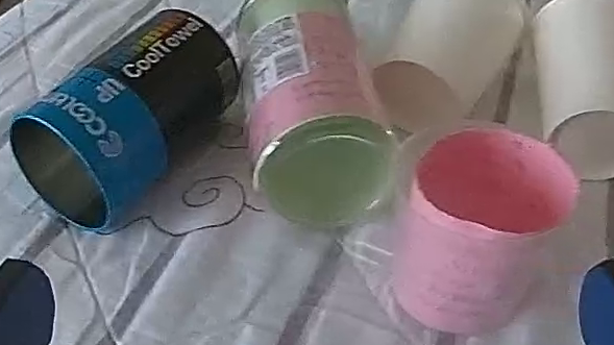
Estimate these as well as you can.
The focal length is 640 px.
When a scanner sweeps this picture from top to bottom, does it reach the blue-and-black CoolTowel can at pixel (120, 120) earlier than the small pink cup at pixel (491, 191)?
yes
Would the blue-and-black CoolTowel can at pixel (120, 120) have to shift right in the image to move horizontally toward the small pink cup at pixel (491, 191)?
yes
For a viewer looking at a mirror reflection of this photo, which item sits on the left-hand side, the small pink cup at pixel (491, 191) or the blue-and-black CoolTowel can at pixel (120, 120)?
the small pink cup
